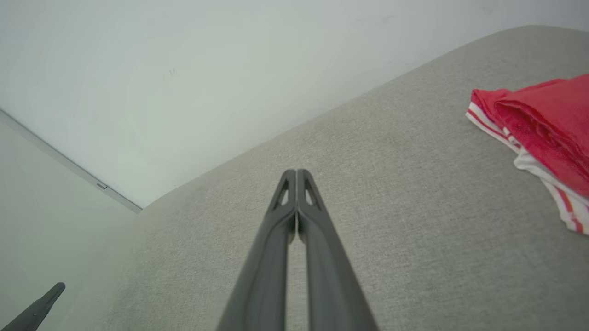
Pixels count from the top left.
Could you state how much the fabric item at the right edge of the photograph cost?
The price of the fabric item cannot be determined from the photograph.

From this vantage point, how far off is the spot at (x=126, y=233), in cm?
60.9

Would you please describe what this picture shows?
The picture shows a gripper's dark fingers above a plain grey surface, with a folded red fabric item with white striped edging at the right and pale, plain surfaces in the background.

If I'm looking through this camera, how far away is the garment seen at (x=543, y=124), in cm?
17.4

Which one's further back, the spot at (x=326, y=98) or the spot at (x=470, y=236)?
spot at (x=326, y=98)

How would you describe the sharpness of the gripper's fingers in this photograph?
Slightly blurred.

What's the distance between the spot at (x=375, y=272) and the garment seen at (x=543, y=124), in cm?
18.6

